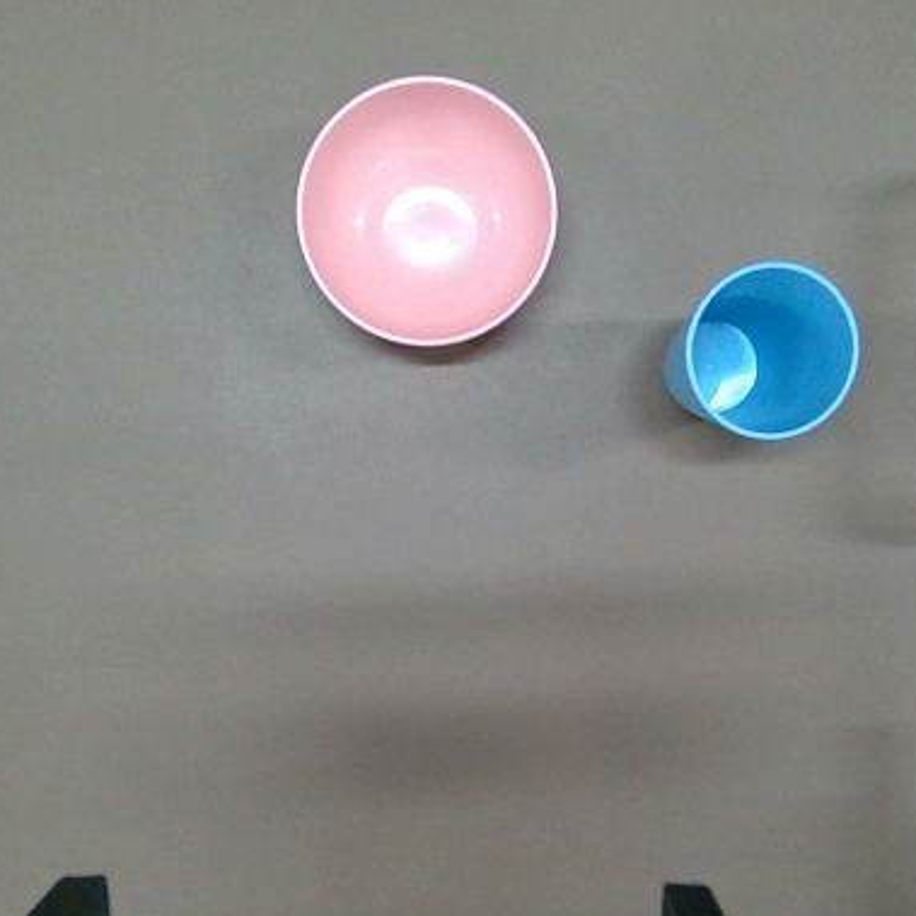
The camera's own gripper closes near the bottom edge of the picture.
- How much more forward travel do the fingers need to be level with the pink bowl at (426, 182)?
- 382 millimetres.
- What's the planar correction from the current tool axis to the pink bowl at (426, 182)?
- 2 millimetres left; 228 millimetres up.
